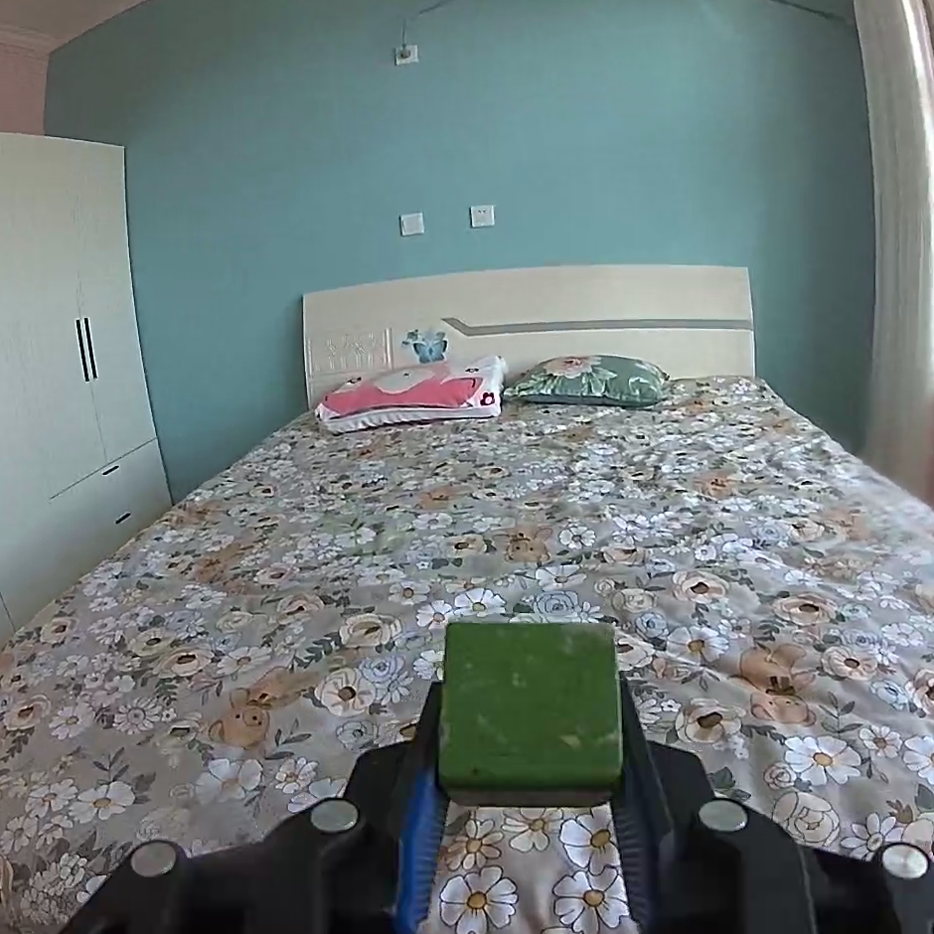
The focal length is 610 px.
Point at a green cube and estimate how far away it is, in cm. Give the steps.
Position in the image: (530, 714)
Edge pixels: (441, 713), (619, 715)
Span in the image = √((619 − 441)² + (715 − 713)²) = 178 px
Actual span ≈ 2.8 cm
Distance = focal length × actual span / span in the image = 610 × 2.8 / 178 = 9.6 cm
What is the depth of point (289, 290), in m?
2.21
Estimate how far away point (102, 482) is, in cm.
207.6
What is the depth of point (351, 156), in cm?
197.4
